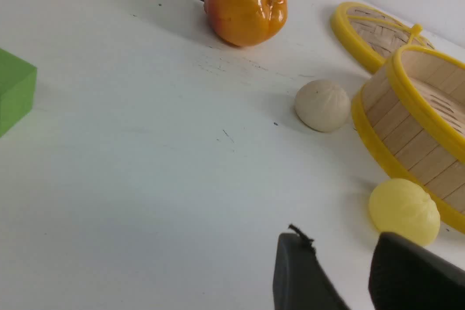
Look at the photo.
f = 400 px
how wide the cream-white bun seen at column 322, row 106 is? Roughly is fine. 5 centimeters
Report the point-to-point distance between the pale yellow bun seen at column 403, row 211 and the cream-white bun seen at column 322, row 106. Roughly is fine. 11 centimeters
which of the cream-white bun seen at column 322, row 106 and the pale yellow bun seen at column 403, row 211 does the camera see from farther away The cream-white bun
